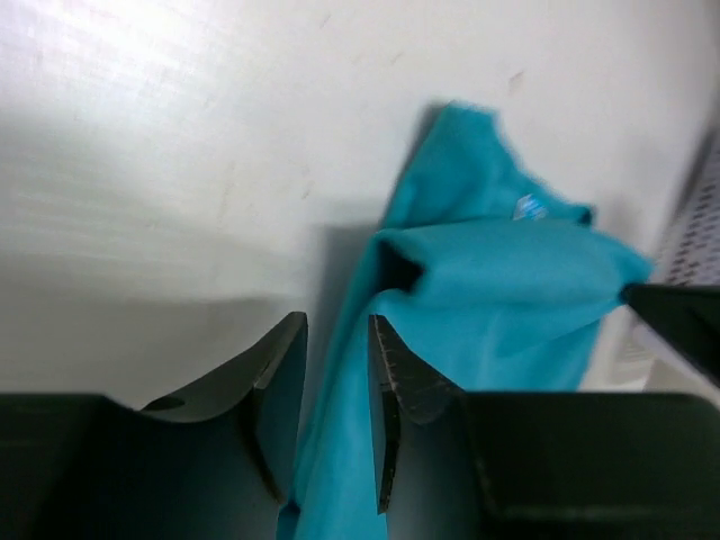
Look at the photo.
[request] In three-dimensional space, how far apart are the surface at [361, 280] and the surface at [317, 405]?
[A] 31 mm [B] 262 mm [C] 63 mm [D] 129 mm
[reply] C
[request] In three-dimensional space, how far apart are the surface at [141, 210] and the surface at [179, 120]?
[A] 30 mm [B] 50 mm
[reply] A
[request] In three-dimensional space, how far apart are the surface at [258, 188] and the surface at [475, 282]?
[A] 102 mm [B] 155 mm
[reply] A
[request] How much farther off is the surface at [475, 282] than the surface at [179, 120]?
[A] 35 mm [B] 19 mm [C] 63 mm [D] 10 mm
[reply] C
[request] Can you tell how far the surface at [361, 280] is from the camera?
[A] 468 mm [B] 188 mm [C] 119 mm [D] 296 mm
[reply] B
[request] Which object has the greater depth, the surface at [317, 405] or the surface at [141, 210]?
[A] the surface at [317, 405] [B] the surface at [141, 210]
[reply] A
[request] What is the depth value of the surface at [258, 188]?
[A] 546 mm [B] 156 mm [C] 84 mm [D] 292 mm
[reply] B
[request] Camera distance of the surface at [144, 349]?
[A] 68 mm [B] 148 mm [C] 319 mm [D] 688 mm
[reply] B
